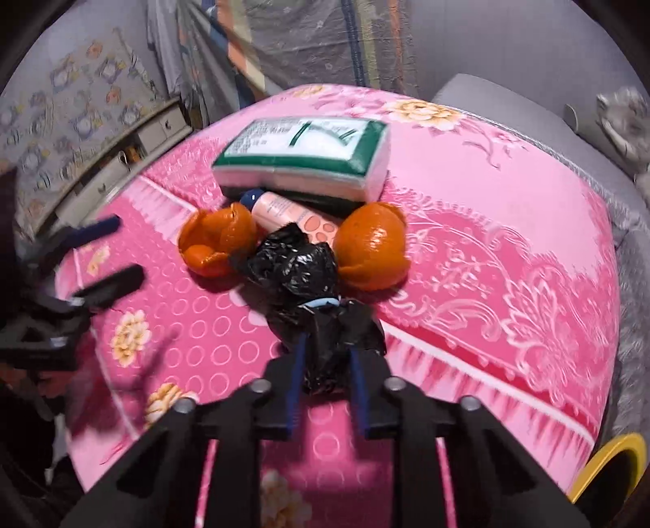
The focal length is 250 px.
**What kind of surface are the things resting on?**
They are on a rounded table or stool covered with a pink, floral-patterned cloth.

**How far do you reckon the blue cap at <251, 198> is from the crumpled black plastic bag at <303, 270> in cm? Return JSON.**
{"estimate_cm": 9.6}

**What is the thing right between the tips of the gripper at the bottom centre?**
A crumpled black plastic bag

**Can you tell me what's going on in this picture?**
A black gripper reaches toward a crumpled black plastic bag on a pink floral cloth, with two orange fruit-like objects, a pinkish tube with a blue cap and a green-and-white packet close by.

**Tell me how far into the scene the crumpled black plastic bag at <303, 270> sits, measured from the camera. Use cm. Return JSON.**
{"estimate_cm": 15.0}

